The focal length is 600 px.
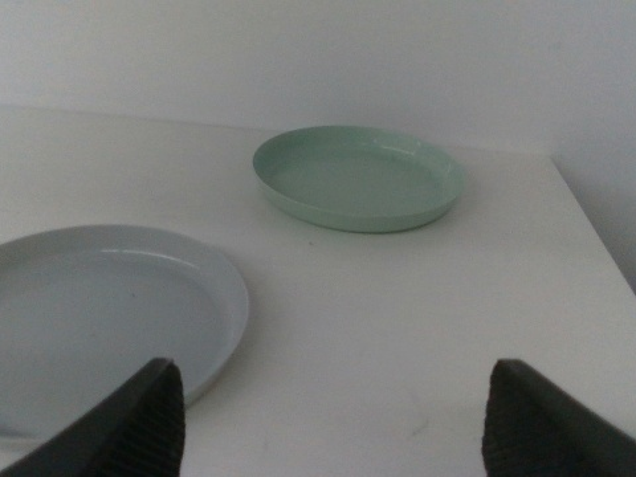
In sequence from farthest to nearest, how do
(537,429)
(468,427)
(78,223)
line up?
(78,223), (468,427), (537,429)

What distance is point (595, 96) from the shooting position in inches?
23.78

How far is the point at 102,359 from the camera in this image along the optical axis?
32.4cm

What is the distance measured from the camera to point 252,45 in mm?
611

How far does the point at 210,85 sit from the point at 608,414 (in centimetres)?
48.3

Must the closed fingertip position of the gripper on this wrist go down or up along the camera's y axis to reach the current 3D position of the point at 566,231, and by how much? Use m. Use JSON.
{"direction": "up", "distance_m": 0.037}

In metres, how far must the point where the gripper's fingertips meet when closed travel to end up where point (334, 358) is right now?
0.225

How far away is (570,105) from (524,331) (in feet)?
1.074

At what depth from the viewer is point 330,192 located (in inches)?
20.47

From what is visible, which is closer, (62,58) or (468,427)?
(468,427)

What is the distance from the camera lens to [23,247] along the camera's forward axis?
0.388 metres

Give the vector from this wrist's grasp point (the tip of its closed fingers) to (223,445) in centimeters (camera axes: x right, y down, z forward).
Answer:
(-5.0, 6.8, 16.8)

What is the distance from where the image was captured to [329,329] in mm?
360

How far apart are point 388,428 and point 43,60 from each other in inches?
21.48

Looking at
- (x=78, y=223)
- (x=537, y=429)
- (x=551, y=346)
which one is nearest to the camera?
(x=537, y=429)

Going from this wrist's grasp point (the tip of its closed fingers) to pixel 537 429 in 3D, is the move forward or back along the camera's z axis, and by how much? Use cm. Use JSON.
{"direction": "back", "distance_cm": 2.2}

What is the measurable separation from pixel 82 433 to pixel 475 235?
422 millimetres

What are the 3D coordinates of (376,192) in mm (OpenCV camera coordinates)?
(52, -40, 526)

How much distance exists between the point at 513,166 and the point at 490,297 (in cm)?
23.3

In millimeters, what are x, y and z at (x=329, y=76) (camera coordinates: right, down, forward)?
(12, -168, 619)

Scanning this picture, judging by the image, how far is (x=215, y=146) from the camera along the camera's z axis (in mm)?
585

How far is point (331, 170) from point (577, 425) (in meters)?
0.479

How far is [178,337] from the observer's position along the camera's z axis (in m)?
0.341

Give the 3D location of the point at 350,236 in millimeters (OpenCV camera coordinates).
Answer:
(25, -2, 456)

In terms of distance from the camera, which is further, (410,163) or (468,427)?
(410,163)

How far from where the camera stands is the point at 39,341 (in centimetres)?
33.1

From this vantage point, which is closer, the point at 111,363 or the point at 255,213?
the point at 111,363
